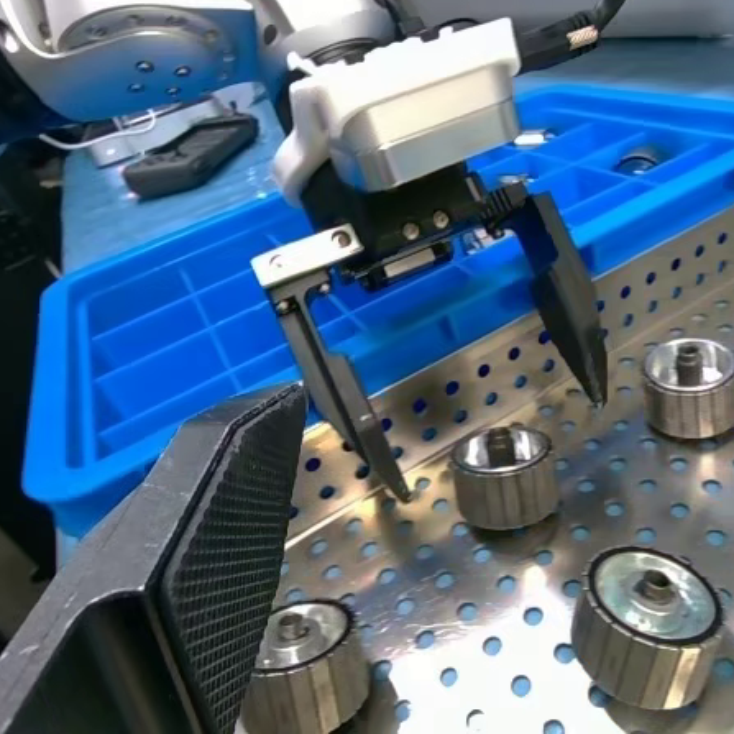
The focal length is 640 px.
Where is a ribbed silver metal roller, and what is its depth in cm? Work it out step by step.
Location: (647, 619)
Edge pixels: (629, 703), (664, 554)
Size in the image = √((664 - 629)² + (703 - 554)²) = 153 px
True size ≈ 3.6 cm
Distance = focal length × true size / size in the image = 640 × 3.6 / 153 = 15.1 cm
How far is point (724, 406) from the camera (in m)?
0.213
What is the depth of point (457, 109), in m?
0.151
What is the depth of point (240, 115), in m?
0.814
